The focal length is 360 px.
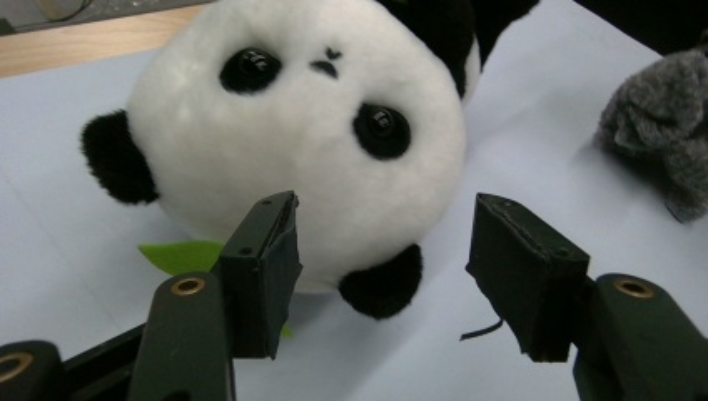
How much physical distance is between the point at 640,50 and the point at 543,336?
559 millimetres

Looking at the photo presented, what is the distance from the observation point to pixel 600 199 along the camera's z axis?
0.904 ft

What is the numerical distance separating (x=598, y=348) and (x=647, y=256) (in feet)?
0.823

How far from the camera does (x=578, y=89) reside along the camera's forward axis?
36.8cm

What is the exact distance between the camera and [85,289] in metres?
0.158

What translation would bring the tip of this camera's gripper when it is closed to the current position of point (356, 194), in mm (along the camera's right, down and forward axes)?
(-9, -10, 14)

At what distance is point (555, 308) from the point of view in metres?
0.071

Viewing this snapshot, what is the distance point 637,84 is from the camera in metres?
0.257

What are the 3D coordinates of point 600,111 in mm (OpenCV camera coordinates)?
(242, -88, 353)

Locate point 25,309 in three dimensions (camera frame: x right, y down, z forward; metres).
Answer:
(-0.136, 0.045, 0.149)

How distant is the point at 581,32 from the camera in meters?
0.452

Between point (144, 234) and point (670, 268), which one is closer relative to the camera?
point (144, 234)

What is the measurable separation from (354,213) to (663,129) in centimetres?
26.1

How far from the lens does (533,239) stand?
0.075 metres

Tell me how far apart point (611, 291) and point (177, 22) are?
363 mm

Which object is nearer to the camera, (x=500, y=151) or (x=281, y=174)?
(x=281, y=174)

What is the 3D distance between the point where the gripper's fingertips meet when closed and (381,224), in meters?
0.017

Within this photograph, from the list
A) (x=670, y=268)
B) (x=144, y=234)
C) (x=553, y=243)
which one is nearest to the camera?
(x=553, y=243)

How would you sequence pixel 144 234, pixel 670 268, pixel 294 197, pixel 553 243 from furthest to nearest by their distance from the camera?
pixel 670 268, pixel 144 234, pixel 294 197, pixel 553 243

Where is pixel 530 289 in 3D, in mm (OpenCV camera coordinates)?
(36, 18, 74)

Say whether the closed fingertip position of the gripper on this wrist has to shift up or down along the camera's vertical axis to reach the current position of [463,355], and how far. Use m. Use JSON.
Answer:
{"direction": "down", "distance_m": 0.070}

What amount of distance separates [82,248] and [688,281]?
0.368 m

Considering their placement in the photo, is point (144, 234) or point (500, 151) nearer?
point (144, 234)

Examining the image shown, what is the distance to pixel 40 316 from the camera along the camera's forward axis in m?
0.149

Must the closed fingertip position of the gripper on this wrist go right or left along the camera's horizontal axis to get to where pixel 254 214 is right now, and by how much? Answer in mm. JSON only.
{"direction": "left", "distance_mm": 33}

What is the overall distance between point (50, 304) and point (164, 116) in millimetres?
100

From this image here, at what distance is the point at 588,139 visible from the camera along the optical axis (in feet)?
1.046
